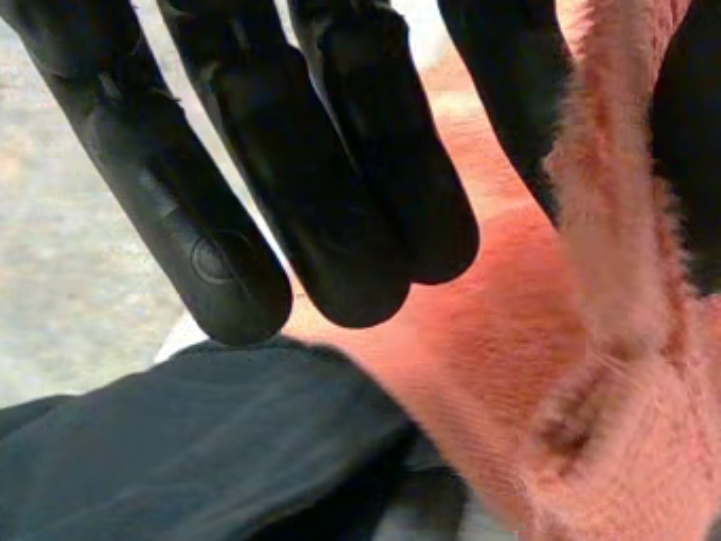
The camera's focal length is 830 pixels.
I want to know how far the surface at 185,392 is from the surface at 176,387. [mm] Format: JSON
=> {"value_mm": 6}
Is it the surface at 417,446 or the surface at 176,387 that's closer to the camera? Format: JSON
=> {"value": "surface at 417,446"}
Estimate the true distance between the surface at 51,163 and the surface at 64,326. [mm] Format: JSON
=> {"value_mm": 104}
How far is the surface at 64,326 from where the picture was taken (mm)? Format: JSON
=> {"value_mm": 559}
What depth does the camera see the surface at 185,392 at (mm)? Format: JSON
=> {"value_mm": 248}
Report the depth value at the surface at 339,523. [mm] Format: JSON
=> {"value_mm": 160}
